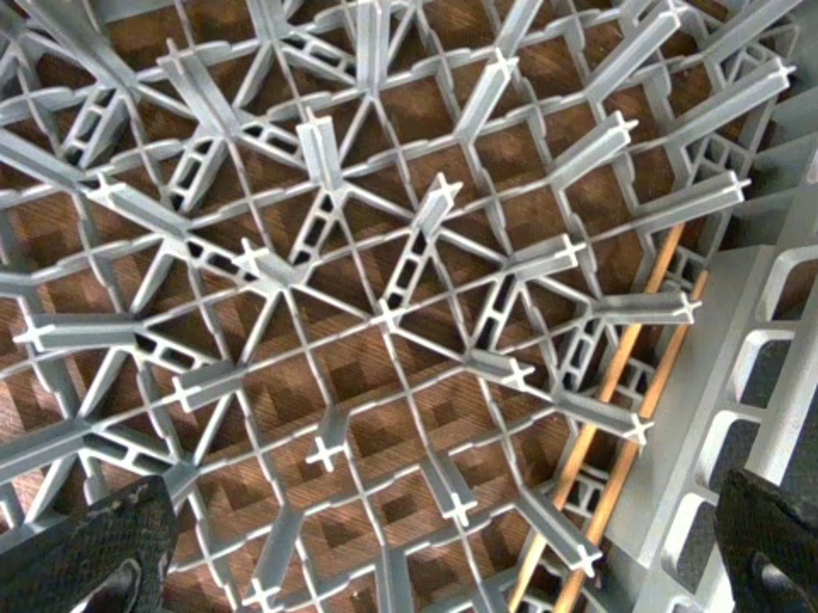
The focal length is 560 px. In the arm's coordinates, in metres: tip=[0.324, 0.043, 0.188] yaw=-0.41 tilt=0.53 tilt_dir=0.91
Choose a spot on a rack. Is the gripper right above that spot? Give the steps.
Rack: pixel (312, 271)
Where the gripper would land: (392, 394)
Gap right in the image ≈ -0.040 m
Gap up in the image ≈ 0.062 m
Image right, in the arm's axes = (cos(yaw), sin(yaw)) = (cos(-0.41), sin(-0.41)) = (0.917, -0.399)
Image up, in the arm's axes = (-sin(yaw), cos(yaw)) = (0.399, 0.917)
Move = gap right × image right + gap up × image up = -0.040 × (0.917, -0.399) + 0.062 × (0.399, 0.917) = (-0.012, 0.073) m
New position = tip + move = (0.324, 0.043) + (-0.012, 0.073) = (0.312, 0.116) m
Length of the move = √((-0.012)² + 0.073²) = 0.074 m
Lined up (within 0.02 m)? 0.074 ≥ 0.02, so no
